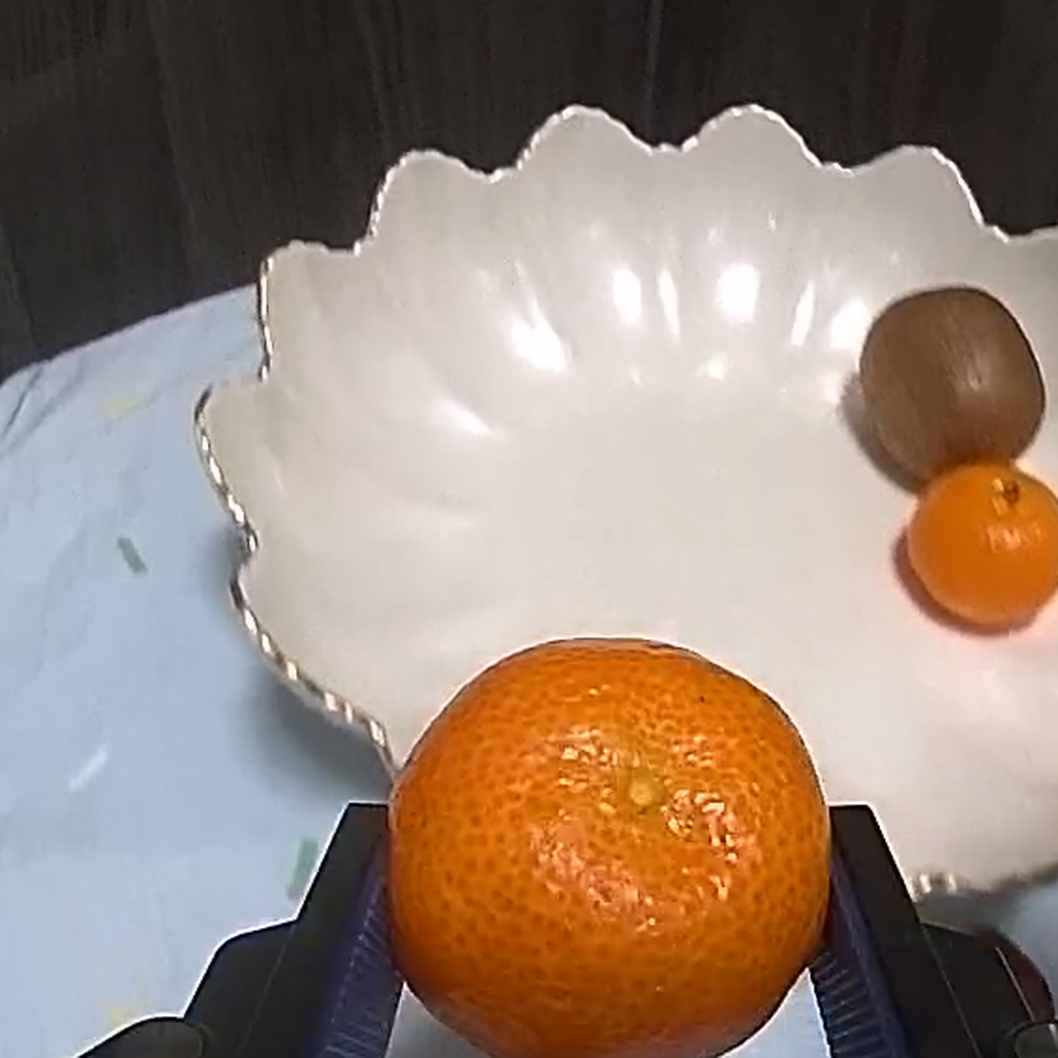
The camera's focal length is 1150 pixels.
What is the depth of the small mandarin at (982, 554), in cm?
32.7
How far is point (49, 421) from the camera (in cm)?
35.0
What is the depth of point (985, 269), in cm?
36.5
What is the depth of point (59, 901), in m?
0.246
